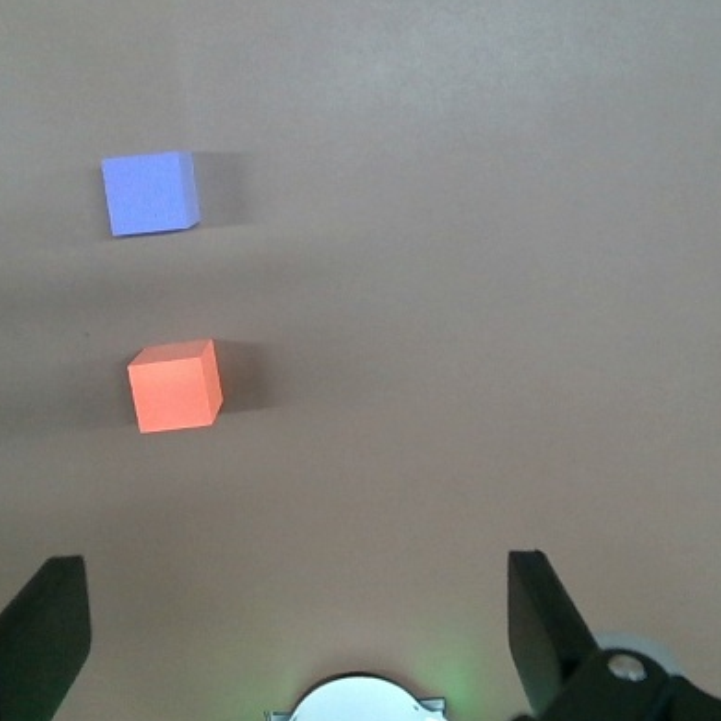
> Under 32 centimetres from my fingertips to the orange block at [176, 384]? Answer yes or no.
No.
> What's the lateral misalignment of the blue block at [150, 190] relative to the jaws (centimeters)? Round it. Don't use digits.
Fourteen centimetres left.
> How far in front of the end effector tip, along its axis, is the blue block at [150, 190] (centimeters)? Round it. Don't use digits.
Forty centimetres.
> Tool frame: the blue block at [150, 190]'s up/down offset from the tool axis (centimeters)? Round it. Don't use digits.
Ten centimetres up.
